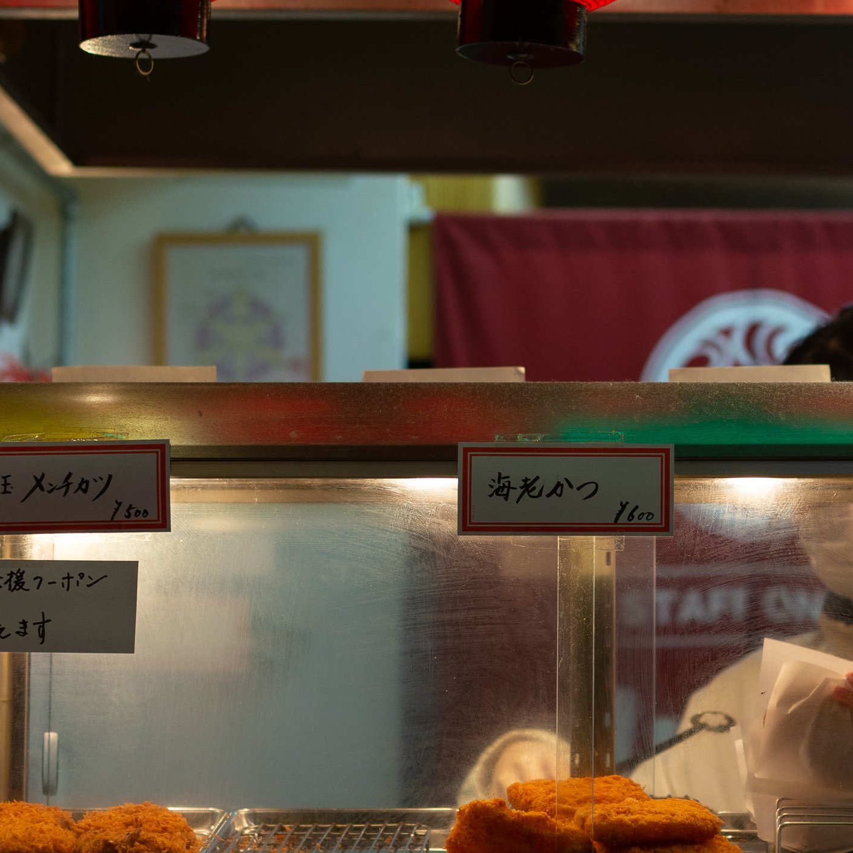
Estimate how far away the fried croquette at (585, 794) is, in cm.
238.3
